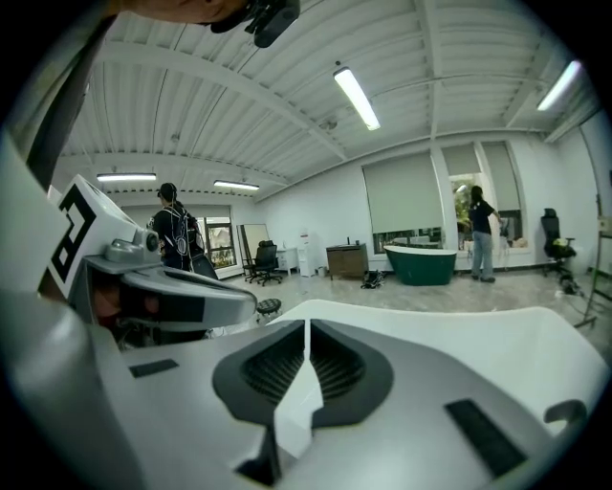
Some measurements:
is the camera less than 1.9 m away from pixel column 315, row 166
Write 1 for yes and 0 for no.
0

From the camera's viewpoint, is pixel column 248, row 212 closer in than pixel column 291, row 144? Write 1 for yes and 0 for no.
0

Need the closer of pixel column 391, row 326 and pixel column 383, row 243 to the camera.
Pixel column 391, row 326

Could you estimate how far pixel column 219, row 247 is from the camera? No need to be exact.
4.4 m

